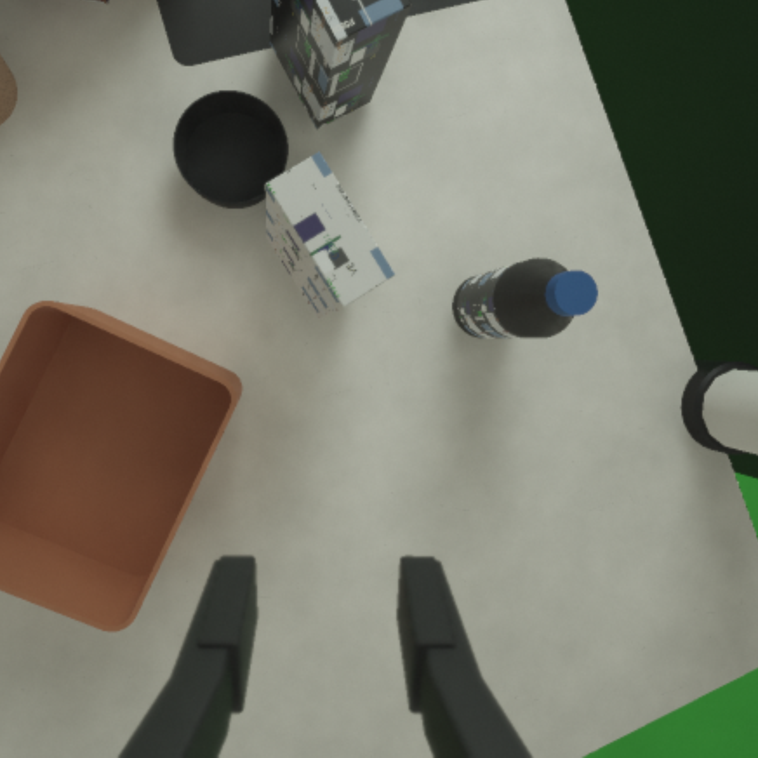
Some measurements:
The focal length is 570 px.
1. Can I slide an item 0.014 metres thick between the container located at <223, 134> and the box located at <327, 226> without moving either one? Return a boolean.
True
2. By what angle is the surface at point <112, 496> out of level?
Roughly 0°.
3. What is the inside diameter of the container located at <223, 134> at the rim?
Roughly 0.091 metres.
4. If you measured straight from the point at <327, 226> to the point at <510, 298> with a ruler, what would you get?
Roughly 0.156 metres.
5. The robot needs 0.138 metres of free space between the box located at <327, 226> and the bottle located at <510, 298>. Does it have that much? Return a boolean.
False
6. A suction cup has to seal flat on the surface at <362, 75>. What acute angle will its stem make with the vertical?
Roughly 90°.
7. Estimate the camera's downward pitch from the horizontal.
Roughly 78°.
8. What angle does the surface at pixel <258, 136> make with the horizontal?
Roughly 1°.
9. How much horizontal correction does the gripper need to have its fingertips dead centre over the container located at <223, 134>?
Roughly 0.218 metres.
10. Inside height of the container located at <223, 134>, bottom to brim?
Roughly 0.034 metres.
